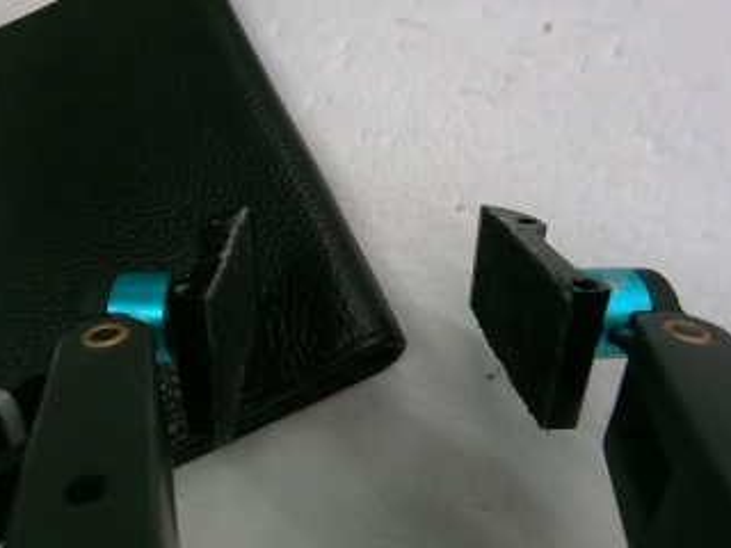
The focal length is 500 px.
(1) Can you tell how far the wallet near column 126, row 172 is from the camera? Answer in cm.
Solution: ~13.6 cm
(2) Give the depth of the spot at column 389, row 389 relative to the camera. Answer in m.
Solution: ~0.110 m
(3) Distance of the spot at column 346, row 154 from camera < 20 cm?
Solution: Yep
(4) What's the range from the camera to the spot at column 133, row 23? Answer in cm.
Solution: ~17.0 cm
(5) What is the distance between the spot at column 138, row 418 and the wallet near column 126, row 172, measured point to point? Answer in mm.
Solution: ~104 mm
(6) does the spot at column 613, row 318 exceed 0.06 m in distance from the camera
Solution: Yep
